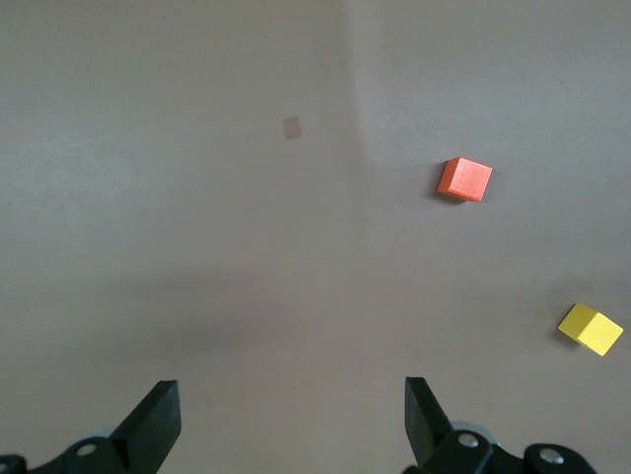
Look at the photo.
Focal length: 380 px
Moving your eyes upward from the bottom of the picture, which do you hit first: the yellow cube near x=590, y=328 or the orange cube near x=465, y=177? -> the yellow cube
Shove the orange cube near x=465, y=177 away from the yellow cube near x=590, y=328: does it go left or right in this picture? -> left
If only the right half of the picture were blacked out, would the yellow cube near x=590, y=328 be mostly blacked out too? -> yes
